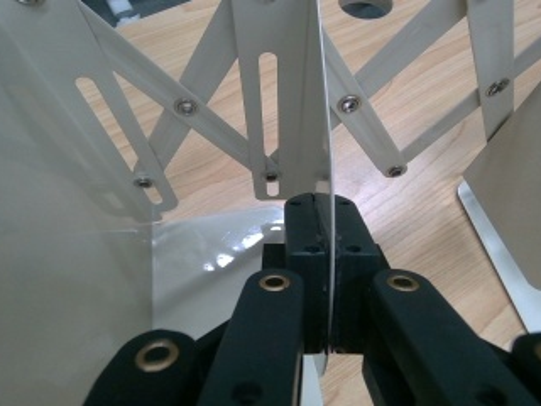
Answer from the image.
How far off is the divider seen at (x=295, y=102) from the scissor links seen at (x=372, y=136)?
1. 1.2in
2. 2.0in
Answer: 2.
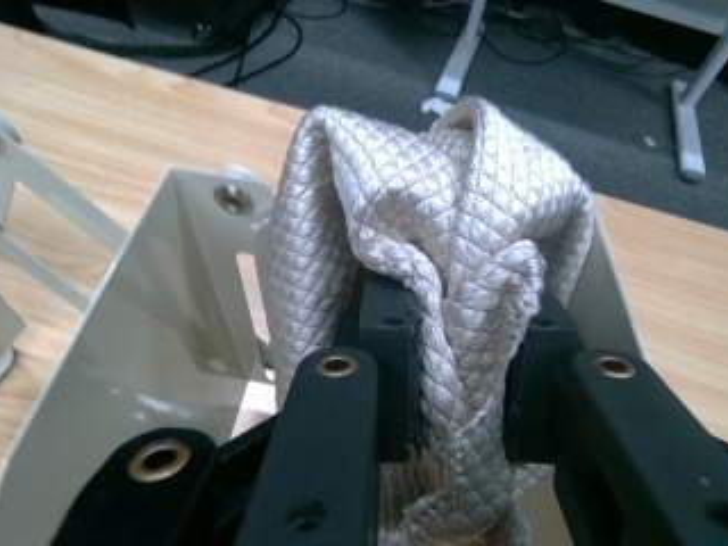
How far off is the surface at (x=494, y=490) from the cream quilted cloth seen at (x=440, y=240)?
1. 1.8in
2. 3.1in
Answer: 1.
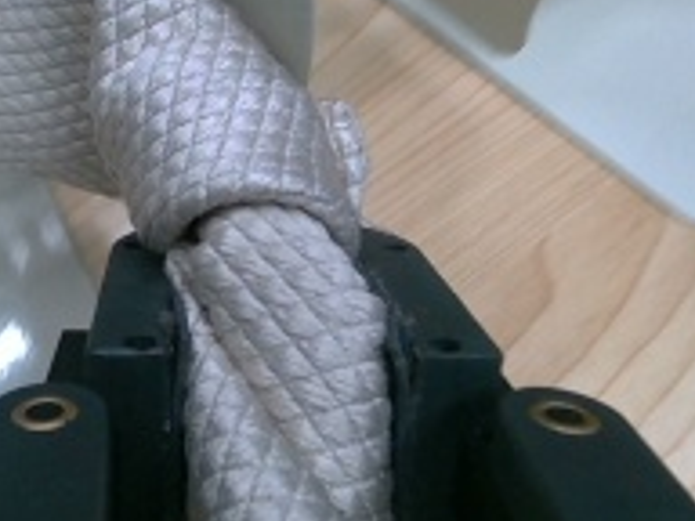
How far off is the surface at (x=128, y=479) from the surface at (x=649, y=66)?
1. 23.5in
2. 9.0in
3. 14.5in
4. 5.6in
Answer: 2.
